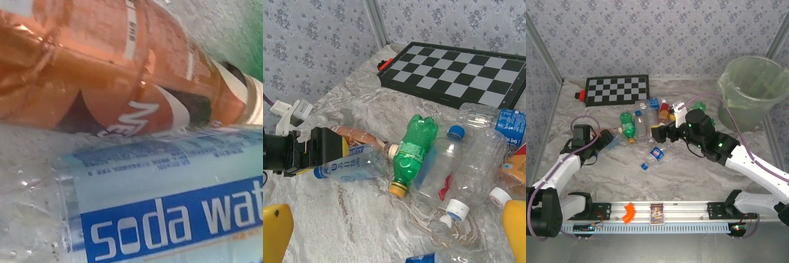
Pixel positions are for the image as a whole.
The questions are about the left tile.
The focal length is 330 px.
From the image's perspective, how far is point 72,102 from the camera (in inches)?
3.66

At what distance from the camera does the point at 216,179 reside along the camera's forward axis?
0.107m

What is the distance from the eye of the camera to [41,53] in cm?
8.1

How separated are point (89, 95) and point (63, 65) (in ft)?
0.041

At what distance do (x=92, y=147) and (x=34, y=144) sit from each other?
28 mm

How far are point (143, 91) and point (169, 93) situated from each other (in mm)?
12

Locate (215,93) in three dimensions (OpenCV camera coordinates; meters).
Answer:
(0.035, -0.016, 0.137)

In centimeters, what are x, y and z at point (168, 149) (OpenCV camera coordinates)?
(1.2, 0.6, 11.3)

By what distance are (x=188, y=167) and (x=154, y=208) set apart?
0.018 meters

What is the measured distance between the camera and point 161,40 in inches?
4.34

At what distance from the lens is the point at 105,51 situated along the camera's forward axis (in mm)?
93

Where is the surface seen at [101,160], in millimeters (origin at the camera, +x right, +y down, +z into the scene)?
(-10, 9, 105)

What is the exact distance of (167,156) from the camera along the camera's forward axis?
0.110 meters

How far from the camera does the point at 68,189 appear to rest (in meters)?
0.093

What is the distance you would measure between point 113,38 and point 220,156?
0.172 ft

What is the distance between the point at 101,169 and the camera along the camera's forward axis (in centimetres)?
10.1

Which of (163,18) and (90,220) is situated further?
(163,18)

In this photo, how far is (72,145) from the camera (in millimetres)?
151

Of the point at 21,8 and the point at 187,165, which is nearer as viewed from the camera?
the point at 21,8

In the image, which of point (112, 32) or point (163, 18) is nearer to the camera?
point (112, 32)

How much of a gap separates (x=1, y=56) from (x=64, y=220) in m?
0.047
